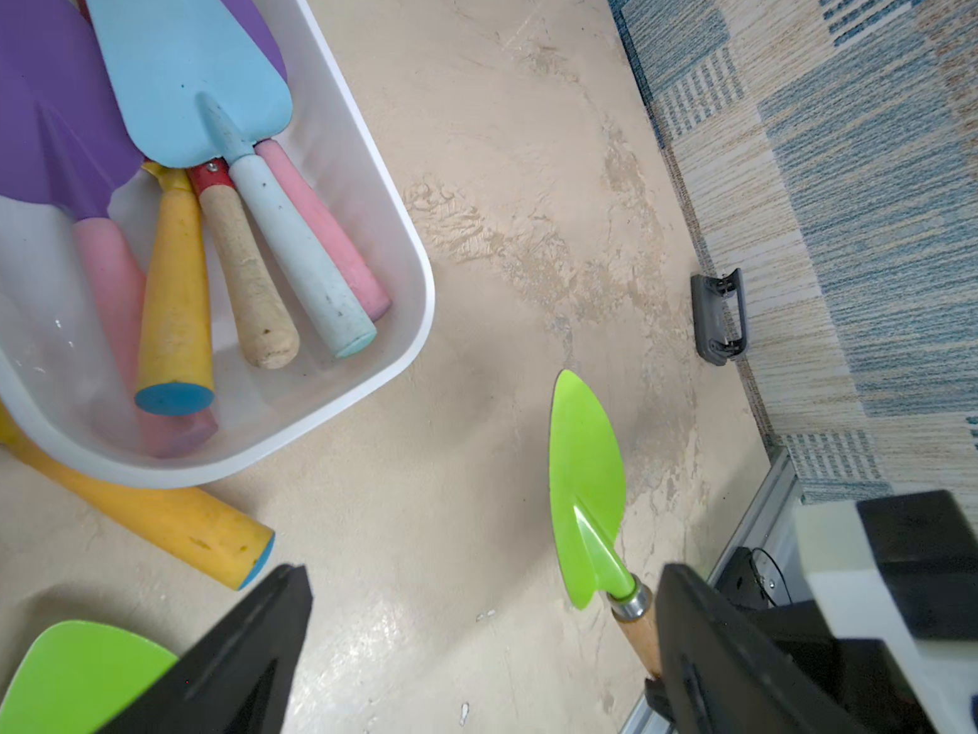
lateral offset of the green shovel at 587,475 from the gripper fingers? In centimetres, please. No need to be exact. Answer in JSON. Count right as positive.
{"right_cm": 5}
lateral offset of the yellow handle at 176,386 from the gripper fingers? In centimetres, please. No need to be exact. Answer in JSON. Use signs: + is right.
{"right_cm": -12}
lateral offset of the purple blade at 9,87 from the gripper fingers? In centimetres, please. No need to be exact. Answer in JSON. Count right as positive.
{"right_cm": -20}
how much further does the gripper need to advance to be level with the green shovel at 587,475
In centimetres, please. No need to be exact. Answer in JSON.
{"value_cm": 10}
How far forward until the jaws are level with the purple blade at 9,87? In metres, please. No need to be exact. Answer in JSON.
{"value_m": 0.14}
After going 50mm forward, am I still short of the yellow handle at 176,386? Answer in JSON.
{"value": true}
